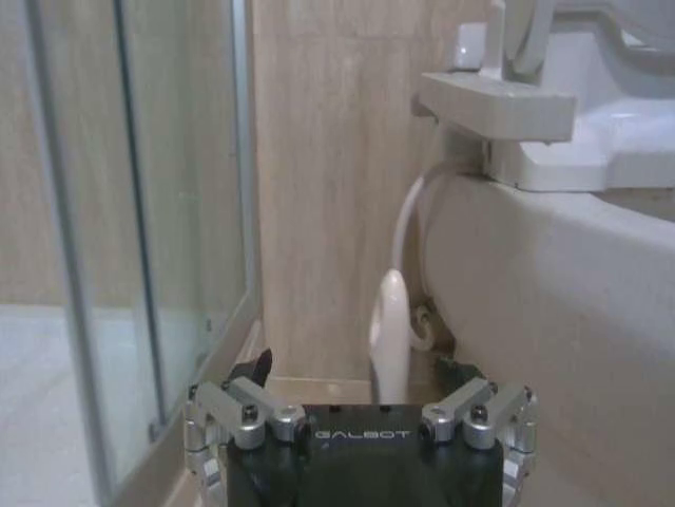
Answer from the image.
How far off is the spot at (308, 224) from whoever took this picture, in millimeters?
748mm
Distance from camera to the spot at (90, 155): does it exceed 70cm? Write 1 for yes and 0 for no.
0
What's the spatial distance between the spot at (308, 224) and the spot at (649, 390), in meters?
0.60m
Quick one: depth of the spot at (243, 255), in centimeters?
68cm
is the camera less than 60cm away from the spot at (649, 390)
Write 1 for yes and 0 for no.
1
